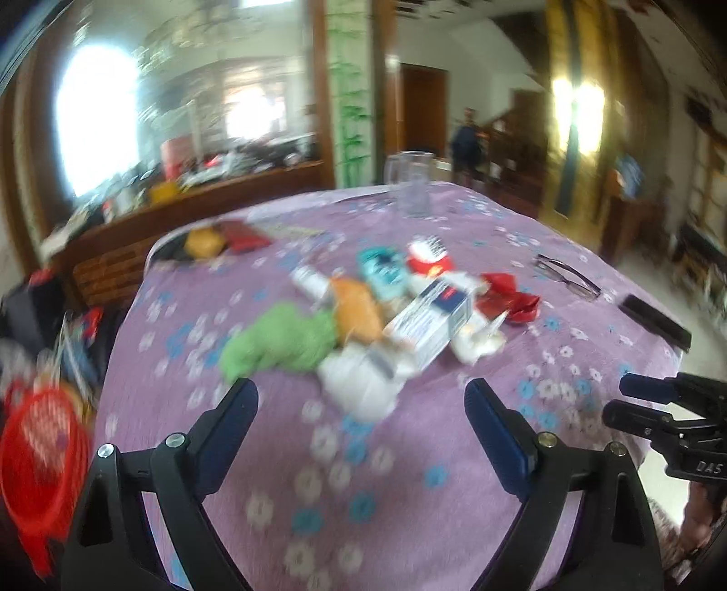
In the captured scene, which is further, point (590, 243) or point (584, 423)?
point (590, 243)

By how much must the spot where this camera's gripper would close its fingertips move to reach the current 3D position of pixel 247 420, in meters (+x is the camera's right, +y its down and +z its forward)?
(-0.043, 0.010, -0.037)

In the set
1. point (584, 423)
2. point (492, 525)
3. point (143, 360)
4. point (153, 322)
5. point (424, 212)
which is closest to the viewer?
point (492, 525)

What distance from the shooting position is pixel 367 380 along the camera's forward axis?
0.207 metres

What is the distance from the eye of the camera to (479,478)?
0.562 feet

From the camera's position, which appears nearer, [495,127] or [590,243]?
[590,243]

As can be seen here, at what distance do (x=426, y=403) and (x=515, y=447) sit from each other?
0.178m

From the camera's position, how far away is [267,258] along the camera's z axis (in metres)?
0.472

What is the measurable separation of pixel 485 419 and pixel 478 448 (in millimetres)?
144

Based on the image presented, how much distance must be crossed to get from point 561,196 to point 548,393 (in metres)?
2.079

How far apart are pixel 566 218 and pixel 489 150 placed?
65.99 inches

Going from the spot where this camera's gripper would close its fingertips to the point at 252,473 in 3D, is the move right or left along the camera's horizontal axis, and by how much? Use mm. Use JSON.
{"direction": "left", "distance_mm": 87}

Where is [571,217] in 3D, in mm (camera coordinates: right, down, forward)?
(1553, -635, 1557)

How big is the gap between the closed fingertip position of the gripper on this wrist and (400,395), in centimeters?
12.9

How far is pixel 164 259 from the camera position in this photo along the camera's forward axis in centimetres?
46.2

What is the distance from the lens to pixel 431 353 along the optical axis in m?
0.208

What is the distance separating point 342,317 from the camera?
0.254m

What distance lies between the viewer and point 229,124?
0.790 metres

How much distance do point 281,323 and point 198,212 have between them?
75.3 cm

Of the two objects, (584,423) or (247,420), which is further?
(584,423)

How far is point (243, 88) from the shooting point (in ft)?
2.393

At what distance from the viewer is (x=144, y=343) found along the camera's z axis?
29.7 centimetres

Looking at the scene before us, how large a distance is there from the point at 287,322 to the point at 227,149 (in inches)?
37.05

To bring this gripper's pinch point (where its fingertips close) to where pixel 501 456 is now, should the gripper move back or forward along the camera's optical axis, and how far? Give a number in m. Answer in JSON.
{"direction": "back", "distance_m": 0.061}

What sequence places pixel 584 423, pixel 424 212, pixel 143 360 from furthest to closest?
pixel 424 212 → pixel 143 360 → pixel 584 423

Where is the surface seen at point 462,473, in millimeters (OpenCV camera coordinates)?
(78, 131, 178)

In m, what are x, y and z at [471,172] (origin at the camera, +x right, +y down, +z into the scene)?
(1.277, -1.520, 2.809)
